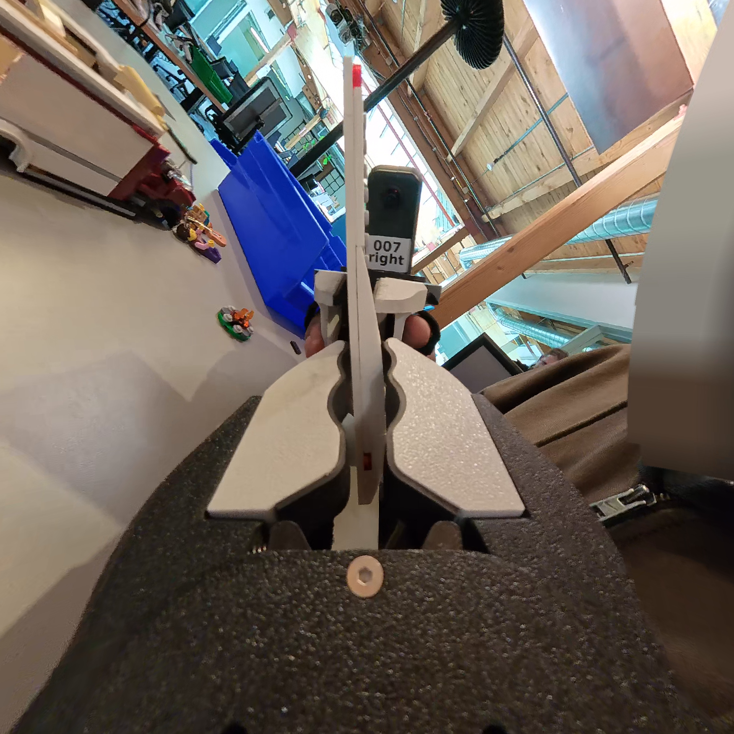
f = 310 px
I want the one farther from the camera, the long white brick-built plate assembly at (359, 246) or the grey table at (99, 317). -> grey table
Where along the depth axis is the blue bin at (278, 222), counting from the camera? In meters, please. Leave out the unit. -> 0.371
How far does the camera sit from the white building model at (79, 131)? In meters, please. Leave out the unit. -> 0.164
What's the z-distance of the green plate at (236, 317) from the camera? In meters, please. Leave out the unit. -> 0.257
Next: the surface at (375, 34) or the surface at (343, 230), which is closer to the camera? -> surface at (343, 230)
